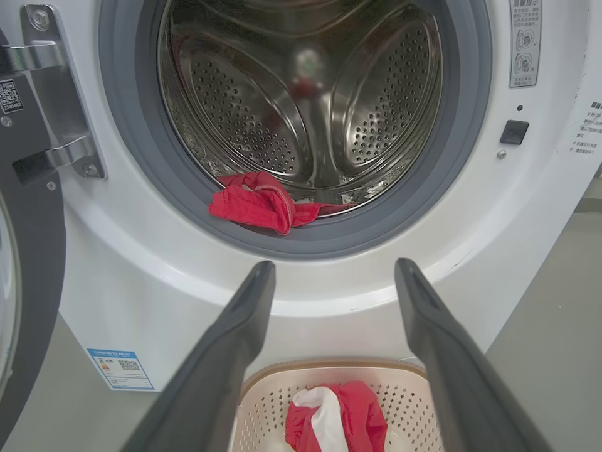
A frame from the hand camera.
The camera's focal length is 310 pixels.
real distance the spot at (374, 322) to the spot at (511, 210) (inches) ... 9.6
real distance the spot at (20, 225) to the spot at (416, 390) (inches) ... 20.7
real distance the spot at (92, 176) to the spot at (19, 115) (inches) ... 4.1
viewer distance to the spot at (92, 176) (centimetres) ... 37.2
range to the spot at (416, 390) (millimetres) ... 444
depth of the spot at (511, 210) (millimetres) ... 322
